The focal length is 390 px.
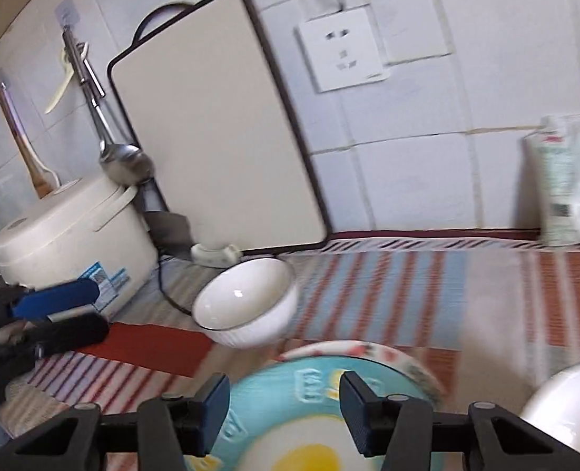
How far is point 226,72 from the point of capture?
48.0 cm

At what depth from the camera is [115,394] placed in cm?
40.1

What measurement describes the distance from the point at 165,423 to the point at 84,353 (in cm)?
51.9

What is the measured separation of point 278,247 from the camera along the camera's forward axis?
580 millimetres

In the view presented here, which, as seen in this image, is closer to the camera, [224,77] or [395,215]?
[224,77]

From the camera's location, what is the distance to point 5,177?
2.810 ft

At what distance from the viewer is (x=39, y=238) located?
0.482 metres

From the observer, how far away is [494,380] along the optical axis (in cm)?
25.1

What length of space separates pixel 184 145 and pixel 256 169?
12.3 cm

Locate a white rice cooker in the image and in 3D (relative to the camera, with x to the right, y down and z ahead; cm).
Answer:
(78,240), at (-30.7, -0.1, 52.0)

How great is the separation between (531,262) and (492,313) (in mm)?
83

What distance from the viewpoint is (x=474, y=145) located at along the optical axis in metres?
0.442

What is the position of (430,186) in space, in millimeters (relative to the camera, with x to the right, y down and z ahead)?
(183, -68, 497)

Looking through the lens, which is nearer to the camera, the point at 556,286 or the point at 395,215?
the point at 556,286

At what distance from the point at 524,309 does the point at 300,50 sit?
383 mm

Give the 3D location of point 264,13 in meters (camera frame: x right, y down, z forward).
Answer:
(-0.030, -0.282, 0.443)

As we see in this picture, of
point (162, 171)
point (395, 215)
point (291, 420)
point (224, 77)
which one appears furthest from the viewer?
point (162, 171)

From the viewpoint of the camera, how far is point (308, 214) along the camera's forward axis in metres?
0.537
